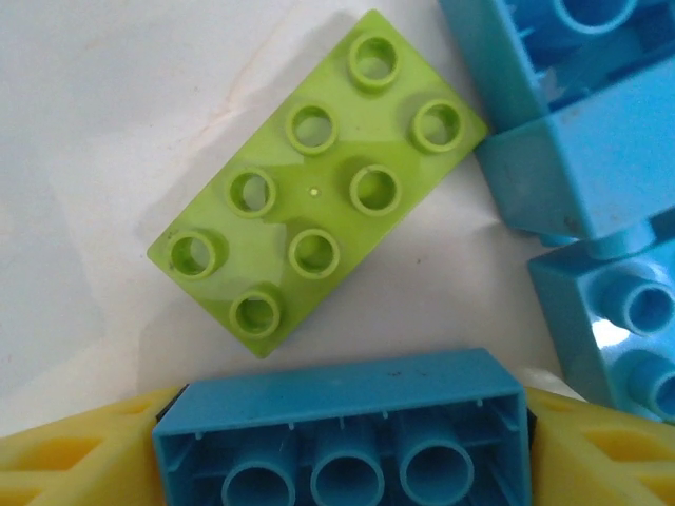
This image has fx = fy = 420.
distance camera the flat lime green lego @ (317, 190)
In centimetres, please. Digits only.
8
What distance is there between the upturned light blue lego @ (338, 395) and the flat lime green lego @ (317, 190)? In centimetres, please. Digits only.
4
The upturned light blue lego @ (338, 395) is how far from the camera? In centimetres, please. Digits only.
7
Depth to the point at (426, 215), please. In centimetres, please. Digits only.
9
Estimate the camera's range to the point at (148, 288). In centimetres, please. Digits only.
9
